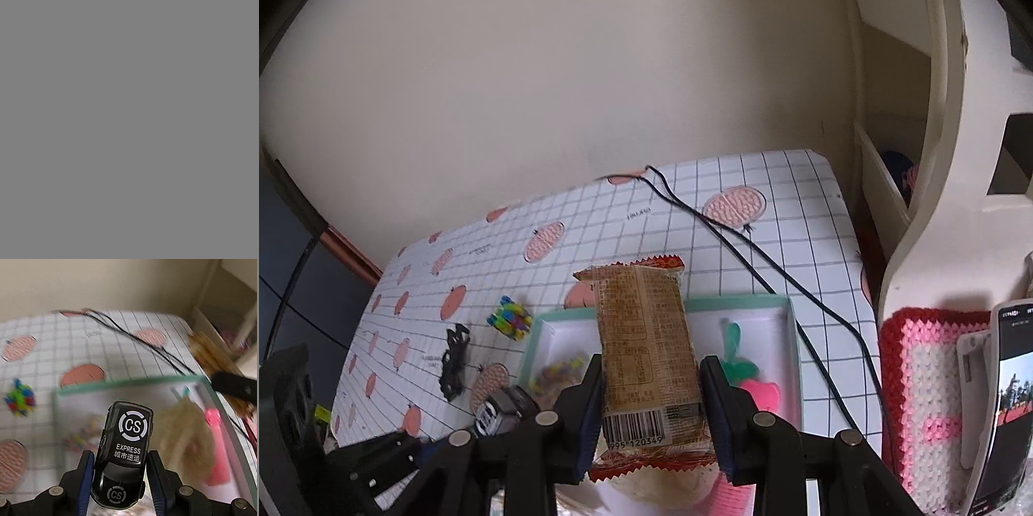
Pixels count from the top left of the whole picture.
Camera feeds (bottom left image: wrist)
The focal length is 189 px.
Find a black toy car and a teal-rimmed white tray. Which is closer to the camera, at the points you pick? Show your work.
Black toy car: at (127, 442), depth: about 10.4 cm
Teal-rimmed white tray: at (119, 385), depth: about 25.3 cm
Comparison: 10.4 < 25.3
Closer to the camera: black toy car
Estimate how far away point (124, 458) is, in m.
0.100
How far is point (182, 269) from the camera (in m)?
0.369
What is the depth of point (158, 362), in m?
0.320
